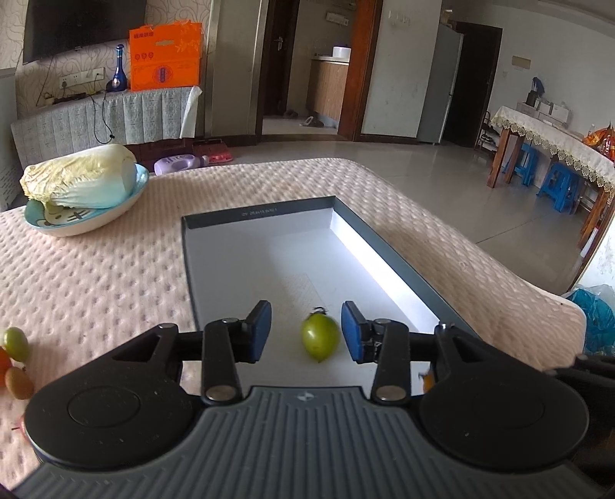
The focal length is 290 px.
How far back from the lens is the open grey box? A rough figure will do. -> 0.29 metres
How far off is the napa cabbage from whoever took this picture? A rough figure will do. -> 0.27 metres
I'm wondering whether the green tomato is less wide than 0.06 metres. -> yes
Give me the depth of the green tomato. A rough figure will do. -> 0.18 metres
